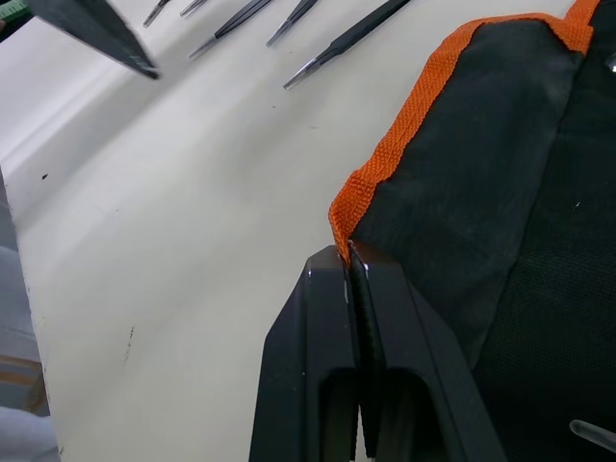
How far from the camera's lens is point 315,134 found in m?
0.189

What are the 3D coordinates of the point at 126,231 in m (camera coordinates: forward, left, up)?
(0.207, 0.100, -0.002)

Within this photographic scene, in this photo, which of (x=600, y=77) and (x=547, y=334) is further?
(x=600, y=77)

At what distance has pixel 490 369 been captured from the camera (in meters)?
0.098

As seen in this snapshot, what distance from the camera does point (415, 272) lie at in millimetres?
105

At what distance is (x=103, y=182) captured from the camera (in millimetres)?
241

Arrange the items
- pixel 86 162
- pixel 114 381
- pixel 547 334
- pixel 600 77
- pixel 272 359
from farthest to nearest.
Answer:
1. pixel 86 162
2. pixel 114 381
3. pixel 600 77
4. pixel 547 334
5. pixel 272 359

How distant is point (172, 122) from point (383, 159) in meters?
0.177

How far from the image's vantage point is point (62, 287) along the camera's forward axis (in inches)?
7.99

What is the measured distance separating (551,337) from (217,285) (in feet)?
0.406

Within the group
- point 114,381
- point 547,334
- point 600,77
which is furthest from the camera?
point 114,381

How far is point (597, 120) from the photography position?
12.7 centimetres

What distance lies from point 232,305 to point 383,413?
105 millimetres

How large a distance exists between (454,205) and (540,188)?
31 millimetres

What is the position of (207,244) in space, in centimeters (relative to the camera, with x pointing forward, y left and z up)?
(17.9, 4.8, -0.8)

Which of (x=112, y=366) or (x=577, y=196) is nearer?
(x=577, y=196)

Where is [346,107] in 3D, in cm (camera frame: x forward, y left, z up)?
(19.1, -2.0, 6.1)

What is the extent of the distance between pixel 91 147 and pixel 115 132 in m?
0.022

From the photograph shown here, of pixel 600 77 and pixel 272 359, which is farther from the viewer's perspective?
pixel 600 77

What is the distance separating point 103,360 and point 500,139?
18.5 cm

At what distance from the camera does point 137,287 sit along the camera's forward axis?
18.3cm

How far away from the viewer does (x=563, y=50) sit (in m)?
0.143

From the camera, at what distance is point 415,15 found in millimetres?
206
